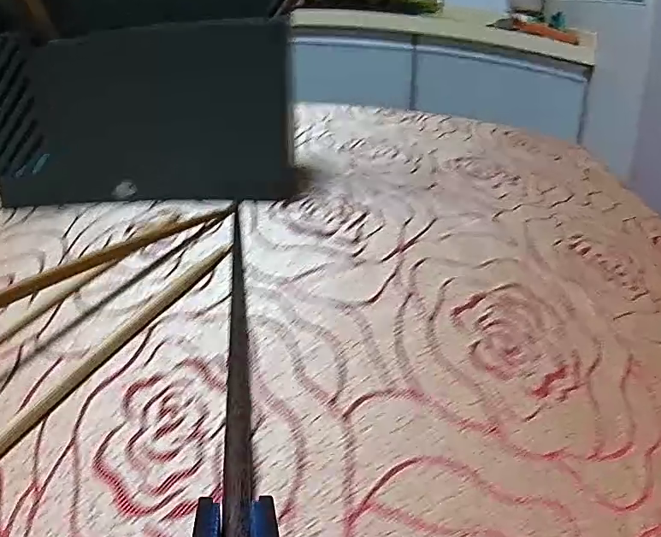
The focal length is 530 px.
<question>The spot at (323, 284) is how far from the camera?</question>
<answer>Roughly 9.5 inches.</answer>
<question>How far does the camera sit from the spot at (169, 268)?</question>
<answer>Roughly 9.8 inches.</answer>
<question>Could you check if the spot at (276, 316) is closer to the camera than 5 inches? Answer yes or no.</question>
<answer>No.</answer>
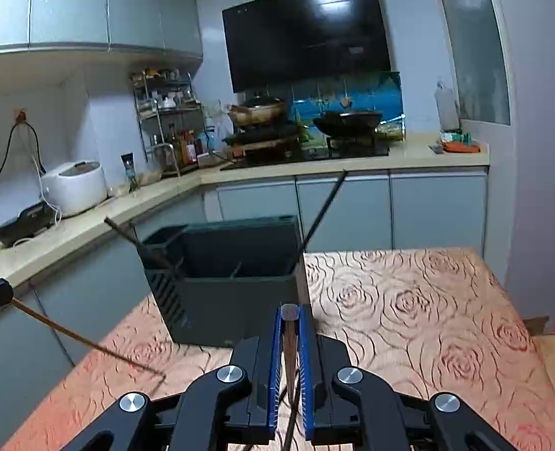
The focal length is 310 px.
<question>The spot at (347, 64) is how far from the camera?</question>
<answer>Roughly 53.6 inches.</answer>
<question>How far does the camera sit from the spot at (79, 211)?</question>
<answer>Roughly 42.6 inches.</answer>
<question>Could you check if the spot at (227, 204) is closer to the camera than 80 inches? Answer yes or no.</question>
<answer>Yes.</answer>
